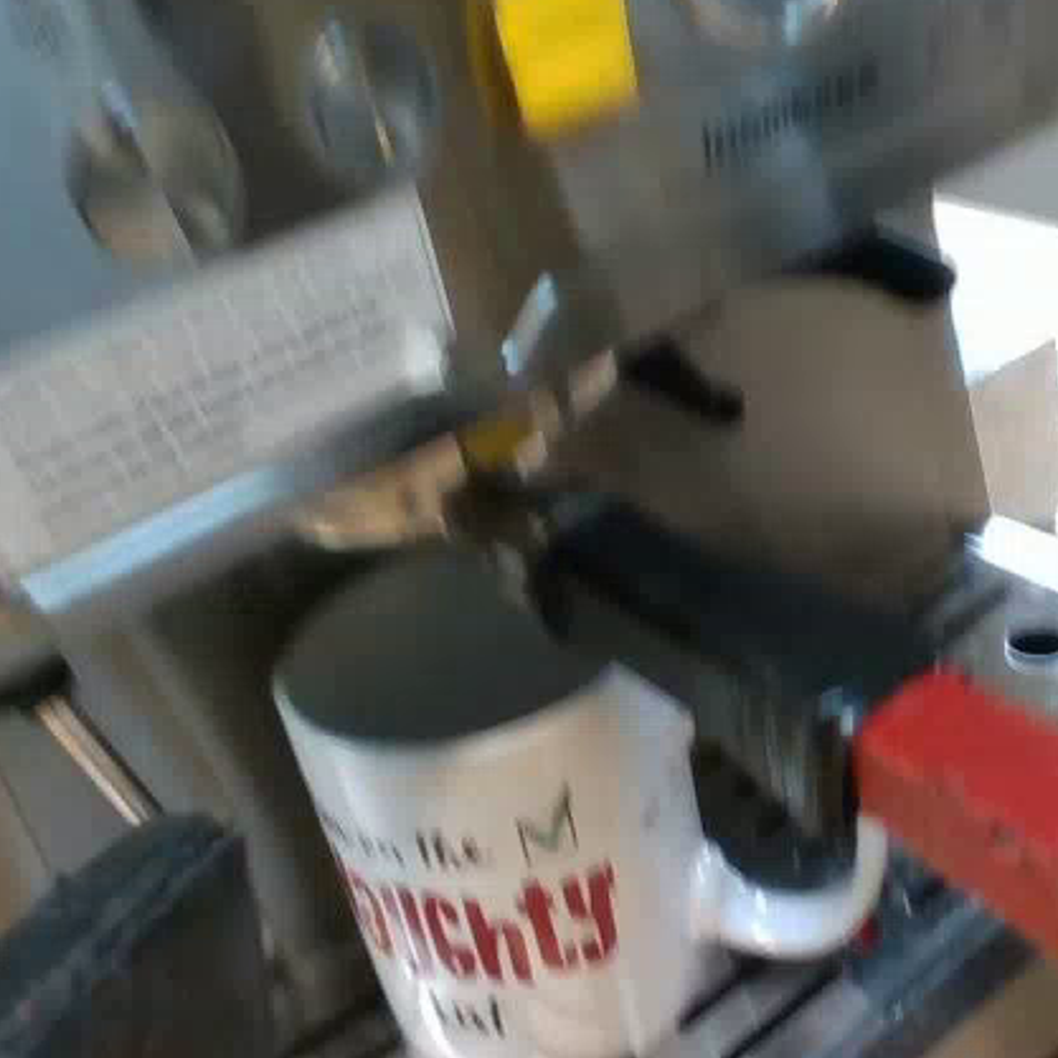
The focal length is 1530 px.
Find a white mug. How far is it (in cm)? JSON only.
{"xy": [539, 886], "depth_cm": 30.9}
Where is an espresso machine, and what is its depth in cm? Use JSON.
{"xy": [290, 252], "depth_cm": 19.8}
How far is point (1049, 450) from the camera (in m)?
0.575
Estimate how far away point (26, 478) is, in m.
0.186
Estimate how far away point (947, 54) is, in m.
0.267
